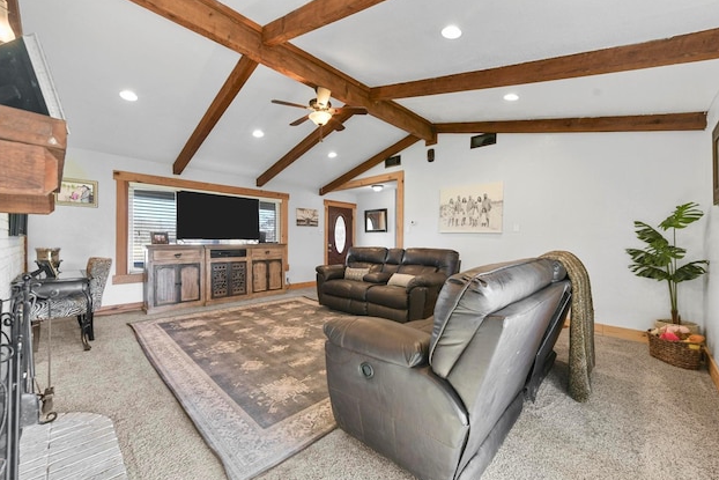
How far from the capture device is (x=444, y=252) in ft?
14.3

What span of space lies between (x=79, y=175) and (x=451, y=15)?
16.8 feet

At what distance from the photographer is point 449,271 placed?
422 centimetres

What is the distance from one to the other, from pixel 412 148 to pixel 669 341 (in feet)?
14.6

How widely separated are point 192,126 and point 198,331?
2744mm

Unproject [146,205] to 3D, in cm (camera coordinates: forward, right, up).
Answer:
(505, -345, 56)

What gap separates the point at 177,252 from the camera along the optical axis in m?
4.82

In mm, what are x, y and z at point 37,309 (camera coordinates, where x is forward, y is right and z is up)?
(2960, -3060, -662)

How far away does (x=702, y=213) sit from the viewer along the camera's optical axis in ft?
9.81

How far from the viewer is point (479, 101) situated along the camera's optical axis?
393 centimetres

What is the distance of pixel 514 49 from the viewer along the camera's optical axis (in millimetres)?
2672

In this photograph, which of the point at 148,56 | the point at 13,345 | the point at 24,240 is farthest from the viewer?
the point at 24,240

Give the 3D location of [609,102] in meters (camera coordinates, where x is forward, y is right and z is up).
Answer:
(3.29, 2.64, 1.45)

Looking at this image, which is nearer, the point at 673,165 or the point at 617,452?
the point at 617,452

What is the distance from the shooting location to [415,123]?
197 inches

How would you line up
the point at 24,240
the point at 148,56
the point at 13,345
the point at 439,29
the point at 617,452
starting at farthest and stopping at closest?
1. the point at 24,240
2. the point at 148,56
3. the point at 439,29
4. the point at 617,452
5. the point at 13,345

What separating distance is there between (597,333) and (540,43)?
3.29m

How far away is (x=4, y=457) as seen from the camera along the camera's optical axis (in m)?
1.00

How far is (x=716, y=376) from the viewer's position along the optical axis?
240 cm

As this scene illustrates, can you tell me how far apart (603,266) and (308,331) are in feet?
12.0

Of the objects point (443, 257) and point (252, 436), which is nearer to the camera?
point (252, 436)

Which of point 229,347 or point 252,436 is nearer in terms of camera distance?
point 252,436

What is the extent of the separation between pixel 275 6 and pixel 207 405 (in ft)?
9.98
